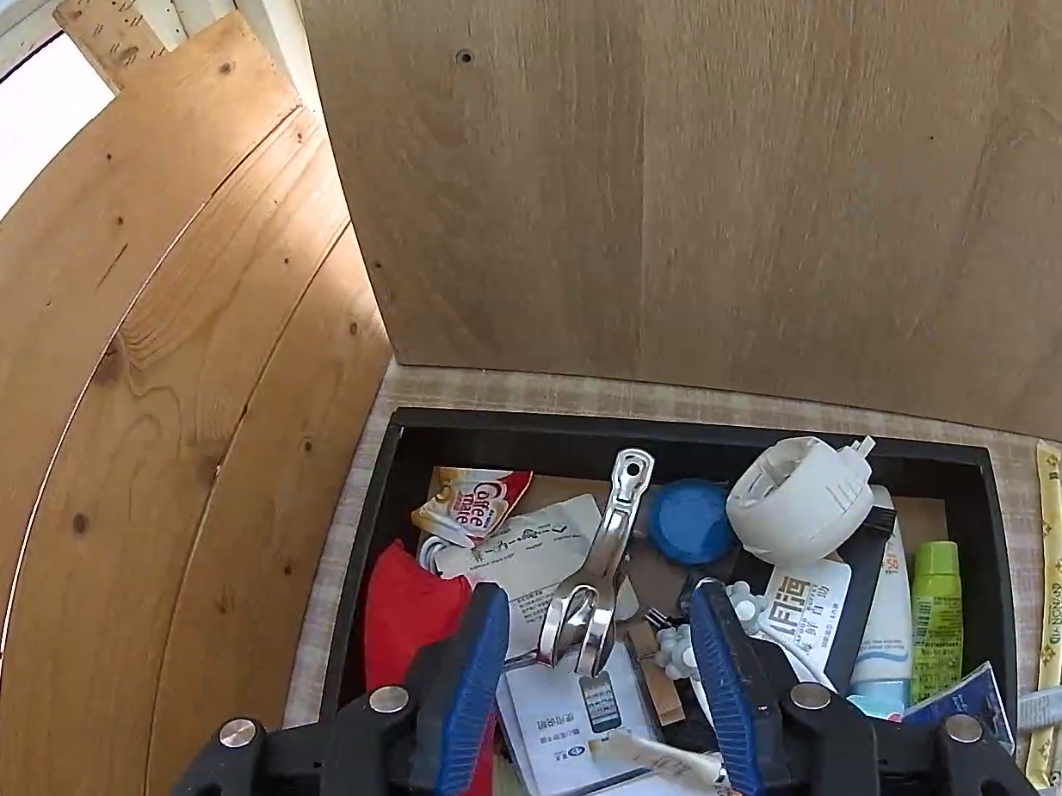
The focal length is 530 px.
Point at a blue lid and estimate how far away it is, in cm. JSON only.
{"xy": [688, 520], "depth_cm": 27.9}
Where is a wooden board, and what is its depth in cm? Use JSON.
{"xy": [739, 132], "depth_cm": 20.5}
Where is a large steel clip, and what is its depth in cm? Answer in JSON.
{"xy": [602, 563], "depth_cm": 22.4}
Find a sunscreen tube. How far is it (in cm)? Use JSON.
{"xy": [890, 632], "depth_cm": 22.9}
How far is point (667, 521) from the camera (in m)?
0.279
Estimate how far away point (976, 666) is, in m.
0.220
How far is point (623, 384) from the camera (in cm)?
34.0
